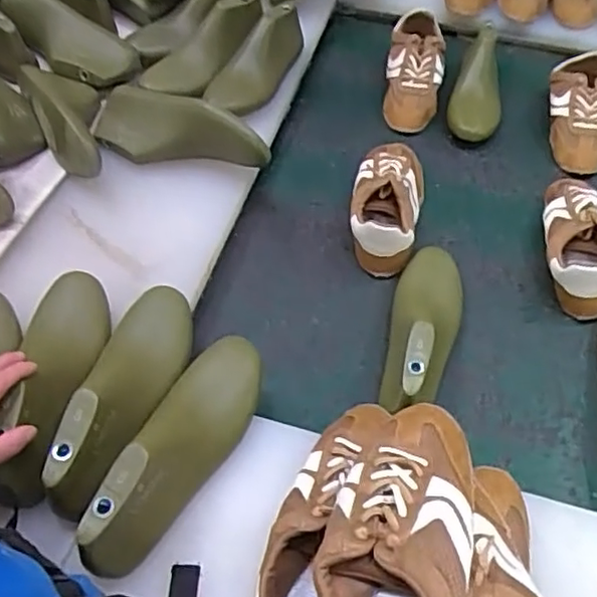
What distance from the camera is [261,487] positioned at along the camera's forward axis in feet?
2.01

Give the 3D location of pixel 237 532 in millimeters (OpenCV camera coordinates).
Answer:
(-56, 214, 581)

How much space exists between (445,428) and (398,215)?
14.16 inches

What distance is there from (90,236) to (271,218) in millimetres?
236

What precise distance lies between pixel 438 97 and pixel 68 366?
27.46 inches

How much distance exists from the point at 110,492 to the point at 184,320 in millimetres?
215

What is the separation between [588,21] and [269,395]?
2.928 feet

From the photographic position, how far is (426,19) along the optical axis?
1025 millimetres

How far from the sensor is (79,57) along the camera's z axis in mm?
895

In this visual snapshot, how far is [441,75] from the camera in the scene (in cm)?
99.4

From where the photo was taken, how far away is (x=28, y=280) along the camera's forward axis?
2.541ft

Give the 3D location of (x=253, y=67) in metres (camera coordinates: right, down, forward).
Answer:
(-0.063, -0.325, 0.895)

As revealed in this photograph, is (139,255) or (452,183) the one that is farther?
(452,183)

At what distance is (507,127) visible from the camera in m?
0.99

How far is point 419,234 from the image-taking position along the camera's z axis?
0.86 meters

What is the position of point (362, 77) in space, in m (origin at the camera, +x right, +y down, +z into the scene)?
(0.106, -0.365, 1.051)

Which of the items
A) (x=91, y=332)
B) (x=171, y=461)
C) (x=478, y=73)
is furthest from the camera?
(x=478, y=73)

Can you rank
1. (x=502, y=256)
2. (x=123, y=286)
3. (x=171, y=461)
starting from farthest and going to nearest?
(x=502, y=256)
(x=123, y=286)
(x=171, y=461)

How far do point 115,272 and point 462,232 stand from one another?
18.08 inches

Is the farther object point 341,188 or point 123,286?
point 341,188

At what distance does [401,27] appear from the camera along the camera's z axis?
1.02m

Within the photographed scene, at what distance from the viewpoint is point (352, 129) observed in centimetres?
100.3

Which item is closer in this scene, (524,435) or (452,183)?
(524,435)
